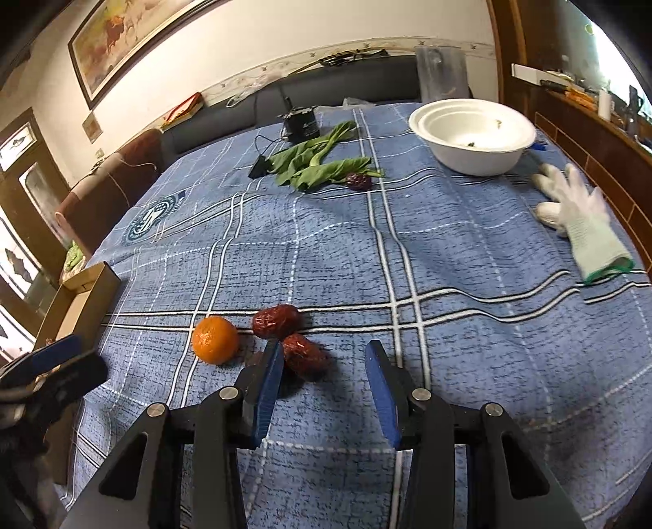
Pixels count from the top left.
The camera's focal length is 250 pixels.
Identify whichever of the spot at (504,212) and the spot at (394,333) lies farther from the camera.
the spot at (504,212)
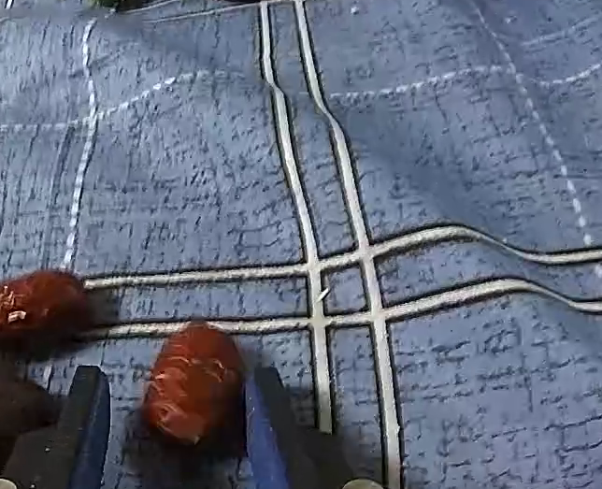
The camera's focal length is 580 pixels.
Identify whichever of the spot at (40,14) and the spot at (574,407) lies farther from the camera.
the spot at (40,14)
